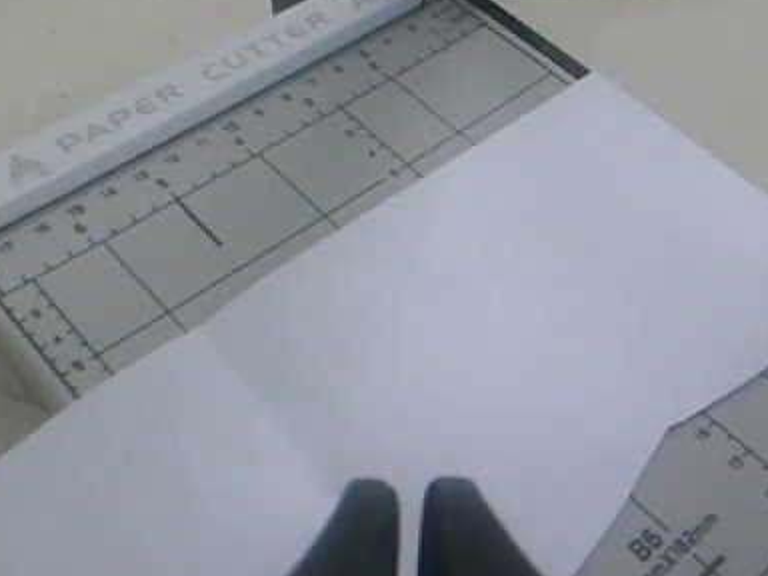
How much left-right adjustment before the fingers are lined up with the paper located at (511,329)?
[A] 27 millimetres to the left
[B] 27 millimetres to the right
B
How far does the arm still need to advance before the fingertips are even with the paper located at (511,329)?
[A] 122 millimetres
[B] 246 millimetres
A
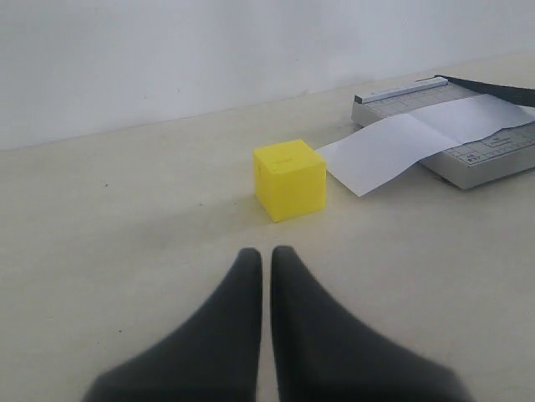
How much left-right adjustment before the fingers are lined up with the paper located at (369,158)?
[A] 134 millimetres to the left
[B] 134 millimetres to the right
B
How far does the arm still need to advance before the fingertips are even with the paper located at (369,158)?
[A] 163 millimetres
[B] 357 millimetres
B
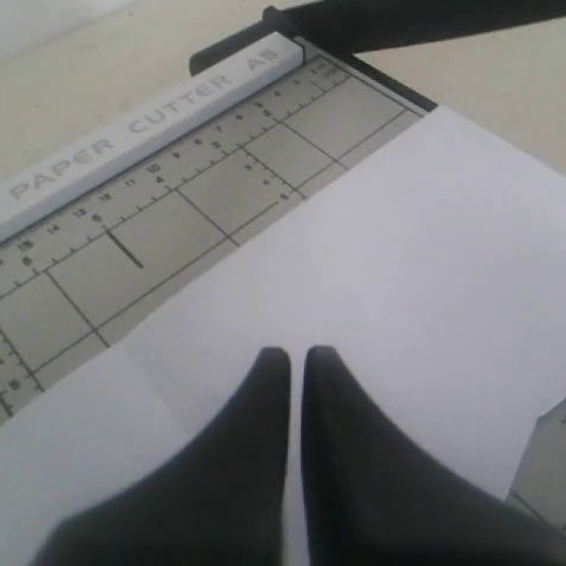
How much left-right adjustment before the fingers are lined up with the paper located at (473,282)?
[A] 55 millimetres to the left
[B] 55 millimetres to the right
B
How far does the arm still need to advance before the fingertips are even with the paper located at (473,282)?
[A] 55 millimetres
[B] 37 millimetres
A
